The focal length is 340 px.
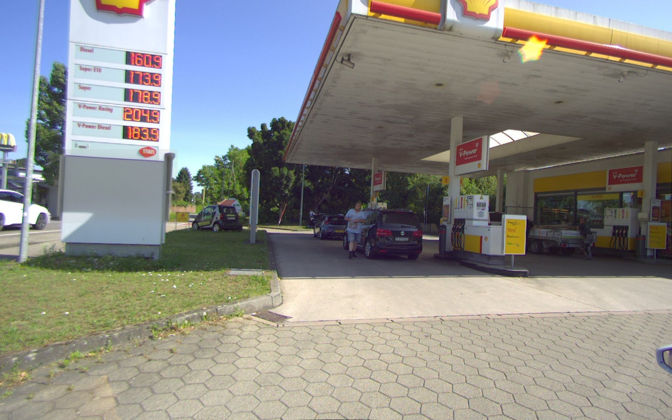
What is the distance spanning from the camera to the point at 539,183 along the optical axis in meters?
20.7

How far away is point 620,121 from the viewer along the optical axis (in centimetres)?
1193

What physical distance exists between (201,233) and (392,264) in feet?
31.9

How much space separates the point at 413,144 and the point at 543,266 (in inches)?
352

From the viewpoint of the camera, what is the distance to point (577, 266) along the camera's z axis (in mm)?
10477

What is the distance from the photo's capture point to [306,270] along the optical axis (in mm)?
8335

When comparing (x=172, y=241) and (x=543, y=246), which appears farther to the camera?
(x=543, y=246)

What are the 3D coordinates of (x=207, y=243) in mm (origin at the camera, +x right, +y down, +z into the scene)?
(-4529, 1015, 11911)

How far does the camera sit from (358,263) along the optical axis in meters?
9.61

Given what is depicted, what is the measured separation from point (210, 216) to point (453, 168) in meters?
13.1

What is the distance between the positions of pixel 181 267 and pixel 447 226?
8503mm

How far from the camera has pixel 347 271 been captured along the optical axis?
8.34 meters

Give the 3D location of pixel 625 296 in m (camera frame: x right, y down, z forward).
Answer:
(5.65, 1.59, 6.79)

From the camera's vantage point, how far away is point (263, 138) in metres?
38.2

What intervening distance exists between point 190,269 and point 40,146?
6413cm

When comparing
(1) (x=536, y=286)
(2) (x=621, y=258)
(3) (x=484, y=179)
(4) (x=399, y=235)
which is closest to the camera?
(1) (x=536, y=286)

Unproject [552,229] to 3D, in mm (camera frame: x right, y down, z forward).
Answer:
(8701, 667, 14038)

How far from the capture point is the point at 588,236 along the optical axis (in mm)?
13755

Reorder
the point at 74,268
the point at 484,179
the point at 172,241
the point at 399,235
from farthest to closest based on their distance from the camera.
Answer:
the point at 484,179 → the point at 172,241 → the point at 399,235 → the point at 74,268

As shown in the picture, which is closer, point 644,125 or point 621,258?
point 644,125

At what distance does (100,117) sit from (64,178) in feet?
4.87

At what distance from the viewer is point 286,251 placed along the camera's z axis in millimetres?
11261

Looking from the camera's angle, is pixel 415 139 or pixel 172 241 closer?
pixel 172 241
